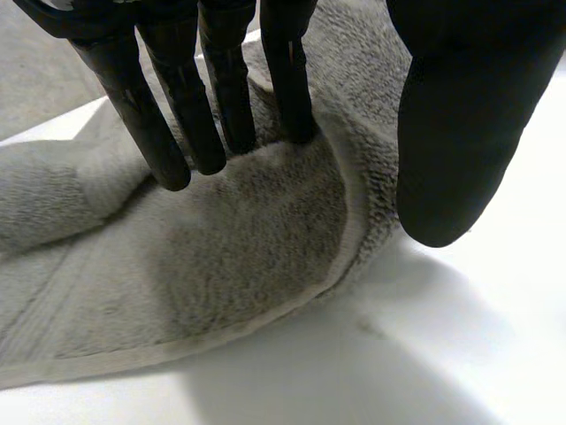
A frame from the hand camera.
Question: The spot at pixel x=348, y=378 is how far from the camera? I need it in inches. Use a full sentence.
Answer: The camera is separated from the spot at pixel x=348, y=378 by 8.3 inches.

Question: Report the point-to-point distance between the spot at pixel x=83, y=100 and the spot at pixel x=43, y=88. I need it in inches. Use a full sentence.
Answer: In the real scene, the spot at pixel x=83, y=100 and the spot at pixel x=43, y=88 are separated by 2.3 inches, point to point.

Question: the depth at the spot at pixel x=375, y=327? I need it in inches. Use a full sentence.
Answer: The z-distance from the camera to the spot at pixel x=375, y=327 is 9.0 inches.

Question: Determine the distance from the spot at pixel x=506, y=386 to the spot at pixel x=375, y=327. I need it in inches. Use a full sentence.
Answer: The 3D distance between the spot at pixel x=506, y=386 and the spot at pixel x=375, y=327 comes to 3.0 inches.

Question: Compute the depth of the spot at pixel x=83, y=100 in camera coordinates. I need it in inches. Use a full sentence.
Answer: Looking through the camera, the spot at pixel x=83, y=100 is about 24.3 inches away.

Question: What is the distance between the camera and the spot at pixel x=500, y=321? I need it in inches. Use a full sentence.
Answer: The distance between the camera and the spot at pixel x=500, y=321 comes out to 8.5 inches.

